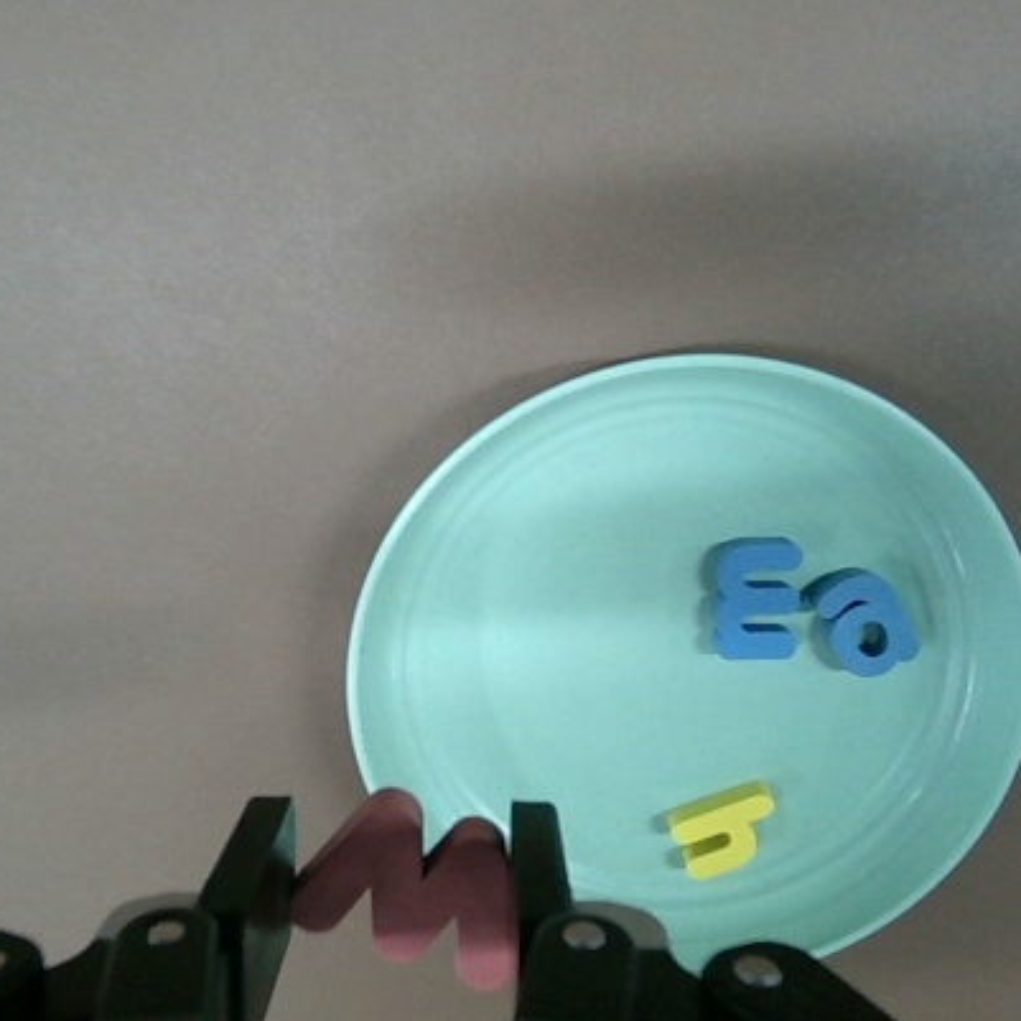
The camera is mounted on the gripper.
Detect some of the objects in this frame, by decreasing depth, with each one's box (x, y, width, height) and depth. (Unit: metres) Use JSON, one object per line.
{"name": "yellow letter", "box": [667, 782, 107, 99], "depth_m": 0.324}
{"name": "blue letter e", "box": [713, 537, 89, 122], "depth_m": 0.297}

